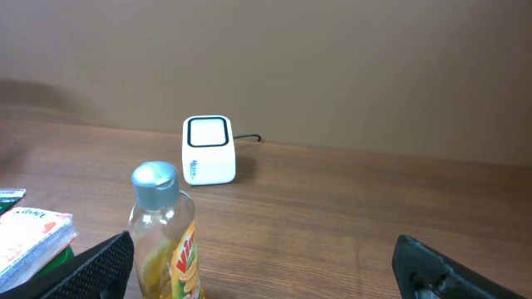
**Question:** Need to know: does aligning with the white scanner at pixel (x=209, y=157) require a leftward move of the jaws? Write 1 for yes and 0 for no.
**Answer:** 1

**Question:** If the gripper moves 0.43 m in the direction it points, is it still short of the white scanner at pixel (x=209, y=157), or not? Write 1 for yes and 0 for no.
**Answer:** 0

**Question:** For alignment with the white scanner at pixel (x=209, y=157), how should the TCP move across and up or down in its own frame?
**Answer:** left 0.092 m, down 0.130 m

